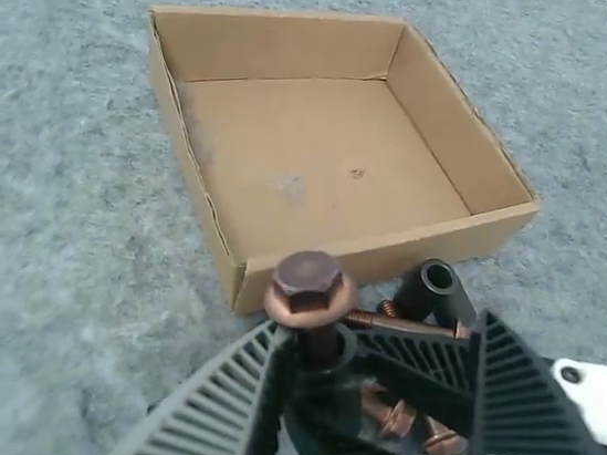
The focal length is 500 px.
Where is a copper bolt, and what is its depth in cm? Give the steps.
Pixel: (311, 289)
Opposite edges: (289, 327), (350, 277)
Size in the image = √((350 - 289)² + (327 - 277)²) = 79 px
True size ≈ 1.9 cm
Distance from the camera = focal length × true size / size in the image = 500 × 1.9 / 79 = 12.0 cm
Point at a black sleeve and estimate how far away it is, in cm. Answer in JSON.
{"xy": [323, 358], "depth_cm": 12.4}
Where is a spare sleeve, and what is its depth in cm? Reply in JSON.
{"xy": [433, 285], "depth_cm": 23.0}
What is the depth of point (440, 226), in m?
0.23
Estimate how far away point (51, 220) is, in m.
0.21
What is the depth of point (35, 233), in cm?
20.7
